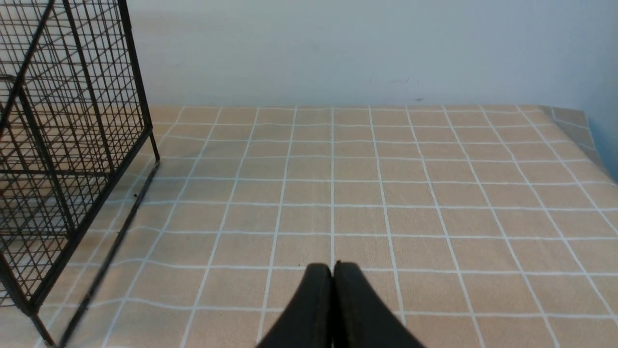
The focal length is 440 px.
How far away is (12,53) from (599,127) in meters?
0.810

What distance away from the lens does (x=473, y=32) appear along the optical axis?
57.1 cm

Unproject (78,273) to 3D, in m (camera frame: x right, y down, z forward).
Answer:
(-0.194, 0.075, 0.358)

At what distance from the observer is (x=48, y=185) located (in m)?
0.444

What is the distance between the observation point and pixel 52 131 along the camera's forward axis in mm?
520

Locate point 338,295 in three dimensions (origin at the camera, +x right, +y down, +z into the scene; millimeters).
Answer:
(4, 25, 95)

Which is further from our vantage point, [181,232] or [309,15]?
[309,15]

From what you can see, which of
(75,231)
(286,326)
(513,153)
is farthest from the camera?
(513,153)

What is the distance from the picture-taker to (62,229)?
38.1cm

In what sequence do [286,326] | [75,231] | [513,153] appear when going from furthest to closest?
[513,153] → [75,231] → [286,326]

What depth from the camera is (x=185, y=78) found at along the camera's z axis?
2.048 ft

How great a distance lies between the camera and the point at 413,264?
0.365m

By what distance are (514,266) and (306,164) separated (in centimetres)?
23.5

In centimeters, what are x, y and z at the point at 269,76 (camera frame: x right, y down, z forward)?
(-6.9, -14.9, 61.8)

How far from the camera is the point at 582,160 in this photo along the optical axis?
498 millimetres

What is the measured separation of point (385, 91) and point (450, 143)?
141 mm

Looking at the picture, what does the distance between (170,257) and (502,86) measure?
0.493 metres

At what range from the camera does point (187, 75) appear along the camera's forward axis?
0.621 metres

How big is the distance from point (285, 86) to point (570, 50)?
15.12 inches

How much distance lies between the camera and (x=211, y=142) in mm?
537

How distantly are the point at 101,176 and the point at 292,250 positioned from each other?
20.8 cm

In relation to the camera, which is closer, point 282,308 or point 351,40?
point 282,308

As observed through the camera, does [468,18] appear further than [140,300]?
Yes
